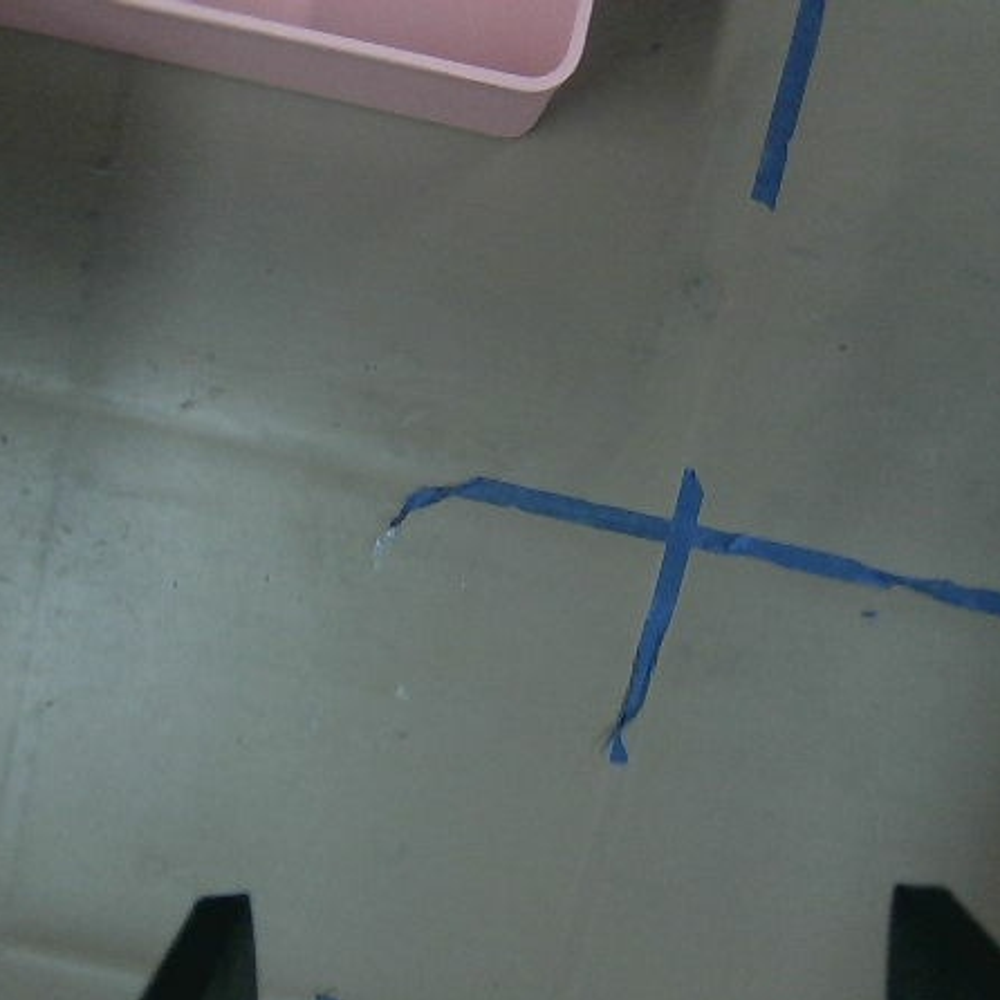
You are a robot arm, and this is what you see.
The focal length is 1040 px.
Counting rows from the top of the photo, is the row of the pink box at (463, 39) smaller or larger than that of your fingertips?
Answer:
smaller
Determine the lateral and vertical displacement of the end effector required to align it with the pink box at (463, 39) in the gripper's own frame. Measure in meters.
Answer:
0.02m left, then 0.22m up
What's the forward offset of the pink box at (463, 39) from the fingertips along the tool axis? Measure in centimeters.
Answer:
26cm
